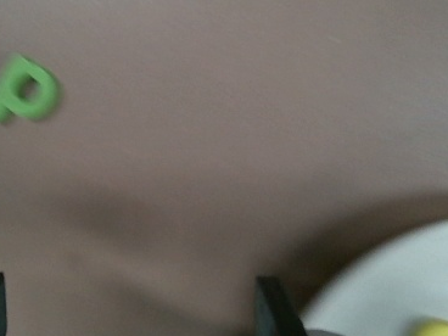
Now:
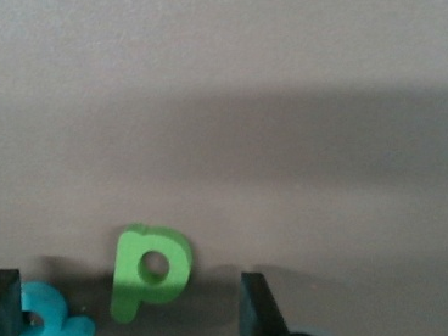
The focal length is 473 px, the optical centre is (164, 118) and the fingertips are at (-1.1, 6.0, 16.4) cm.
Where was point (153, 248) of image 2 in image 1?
[30, 73]
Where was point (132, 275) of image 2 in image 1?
[8, 87]
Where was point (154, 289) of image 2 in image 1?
[22, 105]
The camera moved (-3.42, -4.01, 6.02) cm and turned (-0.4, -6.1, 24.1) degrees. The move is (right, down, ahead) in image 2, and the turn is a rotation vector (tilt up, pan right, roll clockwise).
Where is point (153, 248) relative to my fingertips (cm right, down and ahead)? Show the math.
Same point in image 1: (30, 73)
Lens distortion: small
Corrected for the turn = (30, 73) rotated by (0.4, 6.1, -24.1) degrees = (74, 118)
Parallax in y = 118 - 248 = -130 px
Pixels from centre = 118 - 118 = 0 px
Depth = (focal length * move down - pixels from centre * move ahead) / parallax = (473 * (-4.01) - 0 * 6.02) / (-130) = (-1896.73 - 0) / (-130) = -1896.73 / (-130) = 14.6 cm
Right of the camera = (x - centre x) * depth / focal length = (153 - 164) * 14.6 / 473 = -0.3 cm
Down from the camera = (y - centre y) * depth / focal length = (248 - 118) * 14.6 / 473 = 4.0 cm
From the fingertips = (right, down, depth) - fingertips = (-0.3, 4.0, 14.6) - (-1.1, 6.0, 16.4) = (0.8, -2.0, -1.8) cm
Would closing now pinch that exact spot? no
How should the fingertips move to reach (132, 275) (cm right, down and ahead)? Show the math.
Same point in image 1: (8, 87)
Lens distortion: small
Corrected for the turn = (8, 87) rotated by (0.4, 6.1, -24.1) degrees = (61, 139)
Parallax in y = 139 - 275 = -136 px
Pixels from centre = 139 - 118 = 21 px
Depth = (focal length * move down - pixels from centre * move ahead) / parallax = (473 * (-4.01) - 21 * 6.02) / (-136) = (-1896.73 - 126.42) / (-136) = -2023.15 / (-136) = 14.9 cm
Right of the camera = (x - centre x) * depth / focal length = (132 - 164) * 14.9 / 473 = -1.0 cm
Down from the camera = (y - centre y) * depth / focal length = (275 - 118) * 14.9 / 473 = 4.9 cm
From the fingertips = (right, down, depth) - fingertips = (-1.0, 4.9, 14.9) - (-1.1, 6.0, 16.4) = (0.1, -1.1, -1.5) cm
Would closing now pinch that exact spot? maybe
